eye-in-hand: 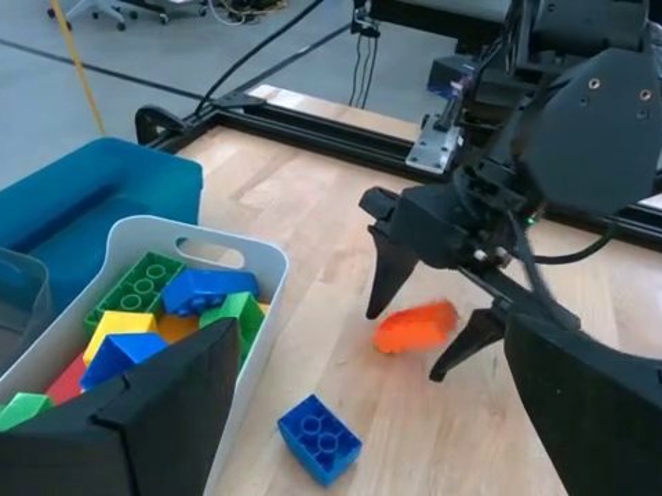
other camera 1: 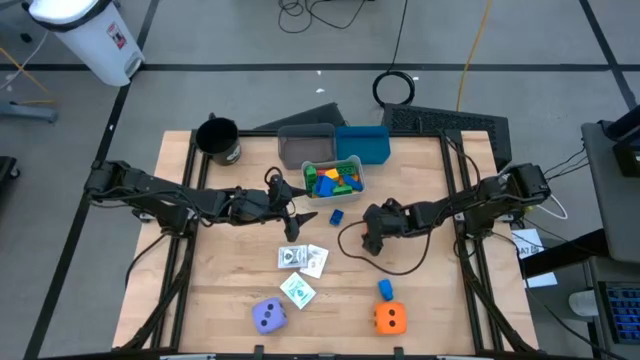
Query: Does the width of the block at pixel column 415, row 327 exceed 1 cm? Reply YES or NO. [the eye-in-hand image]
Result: YES
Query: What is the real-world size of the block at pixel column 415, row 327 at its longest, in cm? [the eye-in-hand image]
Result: About 7.2 cm
